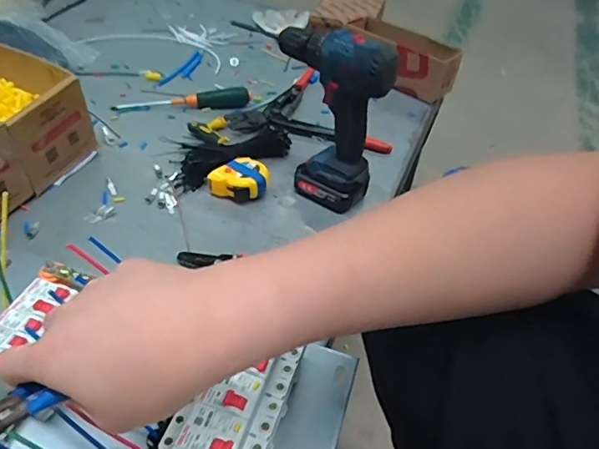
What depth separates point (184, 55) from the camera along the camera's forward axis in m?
1.102

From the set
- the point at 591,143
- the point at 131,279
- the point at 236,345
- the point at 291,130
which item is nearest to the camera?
the point at 236,345

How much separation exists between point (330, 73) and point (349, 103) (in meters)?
0.043

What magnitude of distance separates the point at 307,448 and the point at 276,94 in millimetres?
692

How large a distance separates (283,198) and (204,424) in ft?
1.280

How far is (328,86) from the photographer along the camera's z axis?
2.085 ft

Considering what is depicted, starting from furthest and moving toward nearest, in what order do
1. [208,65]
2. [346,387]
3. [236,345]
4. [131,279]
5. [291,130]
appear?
1. [208,65]
2. [291,130]
3. [346,387]
4. [131,279]
5. [236,345]

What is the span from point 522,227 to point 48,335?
0.281m

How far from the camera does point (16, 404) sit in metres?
0.299

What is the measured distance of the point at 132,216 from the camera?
0.660 meters

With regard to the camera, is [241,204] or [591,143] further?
[591,143]

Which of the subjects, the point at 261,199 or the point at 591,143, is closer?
the point at 261,199

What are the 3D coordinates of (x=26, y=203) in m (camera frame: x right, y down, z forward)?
(-0.362, -0.028, 0.666)

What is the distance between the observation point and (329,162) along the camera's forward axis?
0.677 metres

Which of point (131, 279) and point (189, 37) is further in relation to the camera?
point (189, 37)

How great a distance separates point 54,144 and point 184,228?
21.4cm

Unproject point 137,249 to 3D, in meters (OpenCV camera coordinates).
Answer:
(-0.200, 0.030, 0.619)

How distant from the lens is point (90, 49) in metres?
1.019

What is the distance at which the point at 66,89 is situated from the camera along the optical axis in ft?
2.204

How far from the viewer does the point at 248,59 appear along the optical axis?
1.082m

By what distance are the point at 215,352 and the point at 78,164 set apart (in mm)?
575

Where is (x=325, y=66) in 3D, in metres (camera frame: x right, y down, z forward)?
(0.032, -0.195, 0.618)

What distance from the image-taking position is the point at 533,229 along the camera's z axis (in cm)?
30.0
